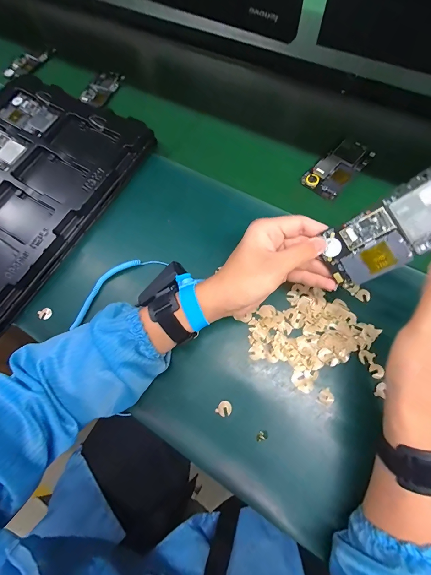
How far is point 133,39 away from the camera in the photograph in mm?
725

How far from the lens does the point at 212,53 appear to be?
27.41 inches

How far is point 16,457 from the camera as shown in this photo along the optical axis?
26.6 centimetres

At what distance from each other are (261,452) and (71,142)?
57.7cm

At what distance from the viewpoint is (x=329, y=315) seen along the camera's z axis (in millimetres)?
361

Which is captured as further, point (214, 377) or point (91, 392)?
point (214, 377)

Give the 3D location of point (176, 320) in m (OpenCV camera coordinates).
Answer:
(-0.043, 0.037, 0.305)

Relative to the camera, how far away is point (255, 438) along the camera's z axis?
32.9cm

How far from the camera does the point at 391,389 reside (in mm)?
247

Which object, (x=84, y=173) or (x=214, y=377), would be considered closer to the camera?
(x=214, y=377)

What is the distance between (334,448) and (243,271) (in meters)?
0.23

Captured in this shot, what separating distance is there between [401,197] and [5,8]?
97.0 cm

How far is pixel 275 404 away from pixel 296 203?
0.48m

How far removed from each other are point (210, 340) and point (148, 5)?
76.1 cm

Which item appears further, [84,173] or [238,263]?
[84,173]

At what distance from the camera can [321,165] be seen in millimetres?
448

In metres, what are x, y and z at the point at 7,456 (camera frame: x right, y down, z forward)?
(-0.195, 0.159, 0.260)

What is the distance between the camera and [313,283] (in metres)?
0.31

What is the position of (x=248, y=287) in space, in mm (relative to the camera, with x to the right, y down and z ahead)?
(34, 0, 283)

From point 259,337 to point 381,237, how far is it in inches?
7.24

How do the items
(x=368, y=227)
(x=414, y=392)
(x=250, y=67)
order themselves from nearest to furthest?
(x=414, y=392), (x=368, y=227), (x=250, y=67)

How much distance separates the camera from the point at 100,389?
1.042ft

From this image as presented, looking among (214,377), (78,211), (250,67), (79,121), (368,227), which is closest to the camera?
(368,227)
